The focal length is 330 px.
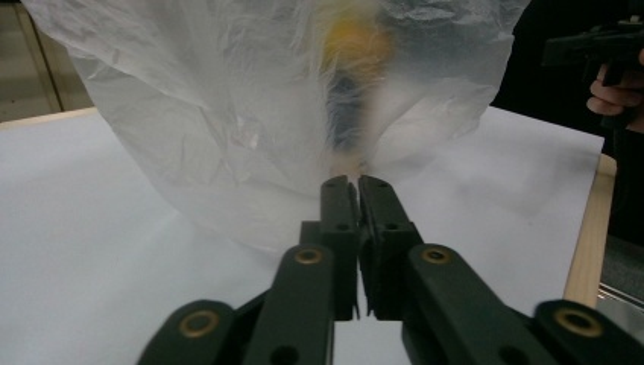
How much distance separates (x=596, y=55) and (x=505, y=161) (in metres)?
0.139

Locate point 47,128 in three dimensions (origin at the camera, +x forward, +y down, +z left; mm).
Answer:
(362, -60, 304)

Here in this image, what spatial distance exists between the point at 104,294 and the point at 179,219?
76 millimetres

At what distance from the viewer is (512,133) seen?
0.492 meters

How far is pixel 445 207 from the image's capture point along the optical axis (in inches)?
12.39

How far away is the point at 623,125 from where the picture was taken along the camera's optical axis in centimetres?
36.2

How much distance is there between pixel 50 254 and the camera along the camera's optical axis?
22.3 cm

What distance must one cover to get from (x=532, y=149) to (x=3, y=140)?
2.037ft

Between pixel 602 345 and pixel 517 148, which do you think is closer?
pixel 602 345

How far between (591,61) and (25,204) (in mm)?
537

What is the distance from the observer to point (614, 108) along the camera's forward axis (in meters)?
0.357

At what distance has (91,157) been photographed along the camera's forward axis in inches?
12.79

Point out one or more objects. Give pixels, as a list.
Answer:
- bag (251, 114)

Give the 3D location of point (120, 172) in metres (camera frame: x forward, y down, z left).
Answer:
(0.308, -0.010, 0.189)

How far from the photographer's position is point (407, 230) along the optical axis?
0.074 metres

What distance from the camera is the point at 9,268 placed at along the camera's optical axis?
211 millimetres

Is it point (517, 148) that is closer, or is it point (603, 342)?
point (603, 342)
